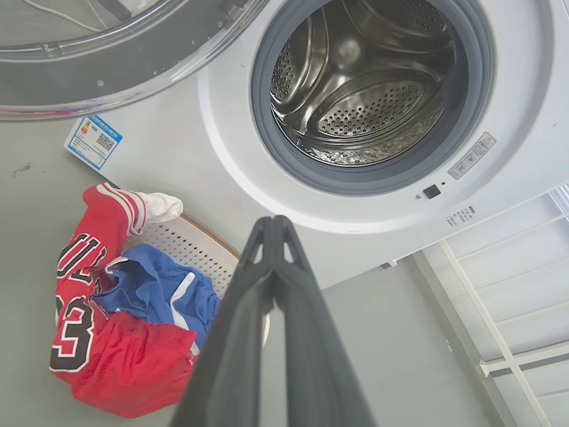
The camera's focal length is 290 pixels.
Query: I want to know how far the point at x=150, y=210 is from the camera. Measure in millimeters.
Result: 476 mm
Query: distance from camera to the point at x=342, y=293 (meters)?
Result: 1.090 m
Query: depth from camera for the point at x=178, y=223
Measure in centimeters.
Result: 52.5 cm
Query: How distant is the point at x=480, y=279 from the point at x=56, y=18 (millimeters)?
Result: 2130 mm
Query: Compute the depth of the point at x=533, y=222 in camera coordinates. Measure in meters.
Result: 1.585 m
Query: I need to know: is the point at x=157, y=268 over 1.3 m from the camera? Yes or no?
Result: No
